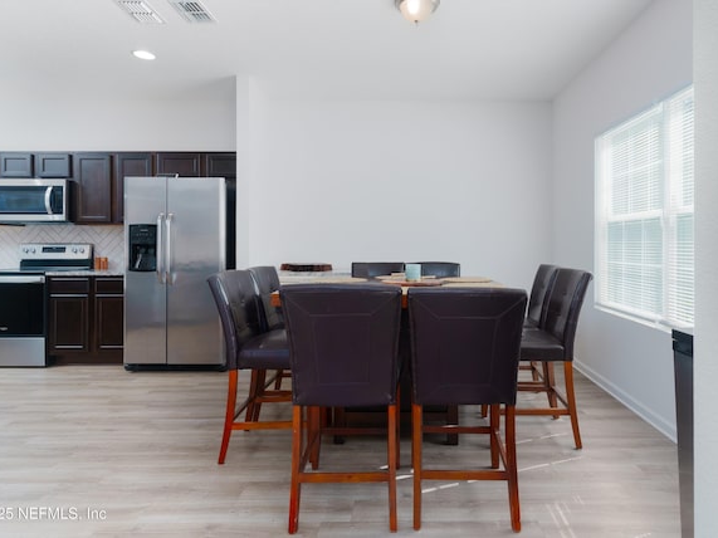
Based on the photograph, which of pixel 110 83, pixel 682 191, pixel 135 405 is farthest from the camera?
pixel 110 83

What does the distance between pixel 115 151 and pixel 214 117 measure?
1.06 metres

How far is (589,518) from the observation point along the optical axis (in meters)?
1.81

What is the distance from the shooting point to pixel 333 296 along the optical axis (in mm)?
1645

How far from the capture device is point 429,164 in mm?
4678

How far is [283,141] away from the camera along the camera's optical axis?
185 inches

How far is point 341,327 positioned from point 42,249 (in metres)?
4.41

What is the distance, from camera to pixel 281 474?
222 centimetres

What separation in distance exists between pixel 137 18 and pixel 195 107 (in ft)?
5.39

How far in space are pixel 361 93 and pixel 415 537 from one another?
398 centimetres

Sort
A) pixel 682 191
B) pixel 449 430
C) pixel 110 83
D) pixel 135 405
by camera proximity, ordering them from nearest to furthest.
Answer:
pixel 449 430
pixel 682 191
pixel 135 405
pixel 110 83

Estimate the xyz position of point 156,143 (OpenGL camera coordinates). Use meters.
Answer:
(-2.15, 1.33, -4.75)

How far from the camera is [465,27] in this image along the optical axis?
3.13 m

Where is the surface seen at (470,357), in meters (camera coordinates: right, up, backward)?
(0.44, -0.35, -1.72)

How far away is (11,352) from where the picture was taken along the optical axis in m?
4.29

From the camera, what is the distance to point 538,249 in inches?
184

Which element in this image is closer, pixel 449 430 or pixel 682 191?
pixel 449 430

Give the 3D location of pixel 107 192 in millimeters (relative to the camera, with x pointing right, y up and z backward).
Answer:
(-2544, 771, -4533)

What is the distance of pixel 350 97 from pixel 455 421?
345cm

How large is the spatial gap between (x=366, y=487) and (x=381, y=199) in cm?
317

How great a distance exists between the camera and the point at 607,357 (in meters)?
3.46

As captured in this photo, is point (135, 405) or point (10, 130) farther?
point (10, 130)

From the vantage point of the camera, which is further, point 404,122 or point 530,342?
point 404,122
